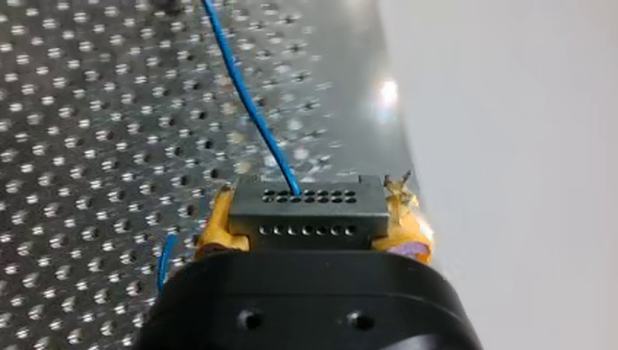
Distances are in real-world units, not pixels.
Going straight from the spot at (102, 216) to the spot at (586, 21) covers 0.376 m.
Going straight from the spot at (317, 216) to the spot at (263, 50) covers 0.222 m.
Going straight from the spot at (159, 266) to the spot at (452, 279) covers 0.202 m.
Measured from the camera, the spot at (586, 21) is 0.332 m away.
